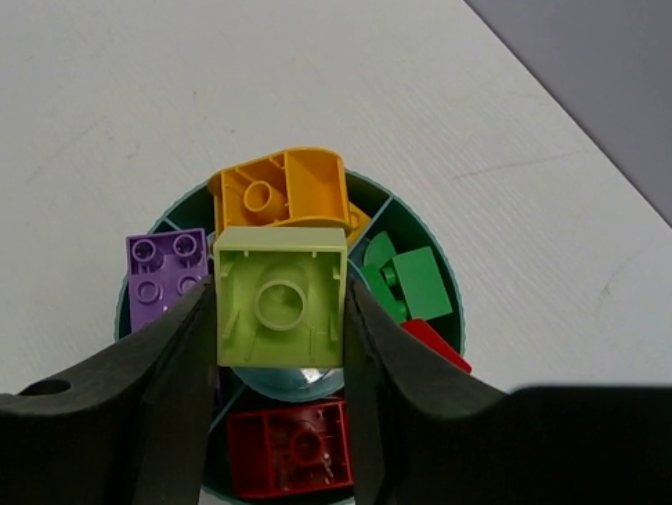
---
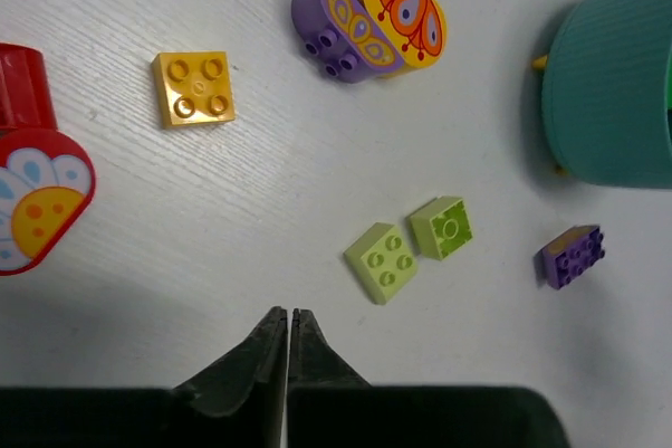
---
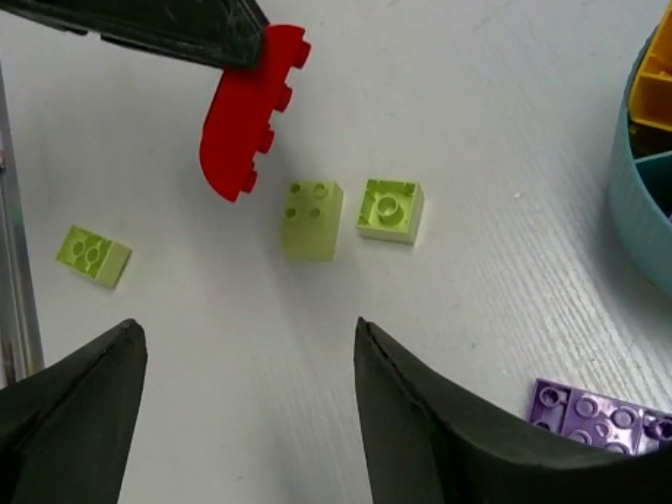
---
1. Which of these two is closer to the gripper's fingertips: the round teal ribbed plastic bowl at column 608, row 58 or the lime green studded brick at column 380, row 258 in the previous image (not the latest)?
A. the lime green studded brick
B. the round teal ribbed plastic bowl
A
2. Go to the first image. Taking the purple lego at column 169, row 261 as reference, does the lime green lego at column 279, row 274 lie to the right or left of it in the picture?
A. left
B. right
B
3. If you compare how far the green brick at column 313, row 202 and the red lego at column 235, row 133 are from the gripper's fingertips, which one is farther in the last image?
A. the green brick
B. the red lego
A
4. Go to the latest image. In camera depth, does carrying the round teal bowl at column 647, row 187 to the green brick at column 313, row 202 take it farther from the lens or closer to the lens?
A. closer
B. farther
B
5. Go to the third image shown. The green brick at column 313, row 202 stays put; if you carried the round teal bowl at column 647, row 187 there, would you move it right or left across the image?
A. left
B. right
A
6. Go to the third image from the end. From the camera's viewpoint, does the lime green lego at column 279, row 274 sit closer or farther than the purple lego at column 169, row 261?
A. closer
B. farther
A
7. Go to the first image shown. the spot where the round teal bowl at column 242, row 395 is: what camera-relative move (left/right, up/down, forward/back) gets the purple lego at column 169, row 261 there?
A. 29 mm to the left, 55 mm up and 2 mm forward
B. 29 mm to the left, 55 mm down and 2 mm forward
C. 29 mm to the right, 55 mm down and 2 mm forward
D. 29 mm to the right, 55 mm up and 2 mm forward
C
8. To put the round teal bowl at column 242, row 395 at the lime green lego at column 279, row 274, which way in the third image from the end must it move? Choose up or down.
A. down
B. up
B
